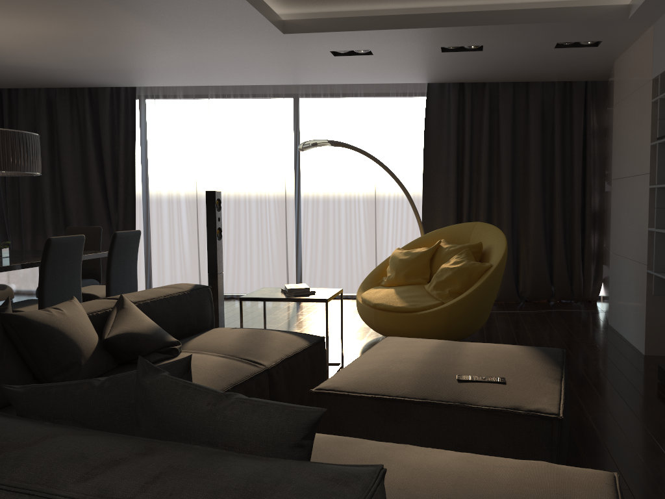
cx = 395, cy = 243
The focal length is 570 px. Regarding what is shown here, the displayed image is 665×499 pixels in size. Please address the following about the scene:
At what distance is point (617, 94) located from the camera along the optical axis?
17.3ft

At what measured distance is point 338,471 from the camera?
42.0 inches

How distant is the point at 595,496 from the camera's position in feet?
5.02

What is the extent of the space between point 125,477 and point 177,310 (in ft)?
7.82

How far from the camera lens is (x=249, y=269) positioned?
7.02m

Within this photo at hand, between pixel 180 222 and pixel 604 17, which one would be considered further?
pixel 180 222

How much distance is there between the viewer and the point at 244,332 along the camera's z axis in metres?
3.26

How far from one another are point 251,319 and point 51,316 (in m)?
3.48

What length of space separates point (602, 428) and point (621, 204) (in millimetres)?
2649

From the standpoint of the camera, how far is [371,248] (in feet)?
22.9

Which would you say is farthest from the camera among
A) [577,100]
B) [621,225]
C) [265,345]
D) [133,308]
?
[577,100]

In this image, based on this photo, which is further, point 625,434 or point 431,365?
point 625,434

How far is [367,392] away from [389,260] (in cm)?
296

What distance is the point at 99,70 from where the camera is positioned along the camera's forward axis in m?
5.68

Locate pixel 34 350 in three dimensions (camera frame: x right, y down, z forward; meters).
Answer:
(-1.42, 0.42, 2.25)

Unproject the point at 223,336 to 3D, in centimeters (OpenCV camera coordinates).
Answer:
(-95, 52, 317)

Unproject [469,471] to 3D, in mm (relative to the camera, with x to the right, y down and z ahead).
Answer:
(214, 654, 1643)

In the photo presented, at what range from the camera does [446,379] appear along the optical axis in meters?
2.47

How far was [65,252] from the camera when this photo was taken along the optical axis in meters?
3.88

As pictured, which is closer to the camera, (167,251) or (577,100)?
(577,100)

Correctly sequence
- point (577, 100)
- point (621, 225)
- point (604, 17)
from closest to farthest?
point (604, 17) → point (621, 225) → point (577, 100)

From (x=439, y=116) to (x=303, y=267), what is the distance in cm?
244

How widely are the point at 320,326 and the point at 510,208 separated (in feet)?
8.42
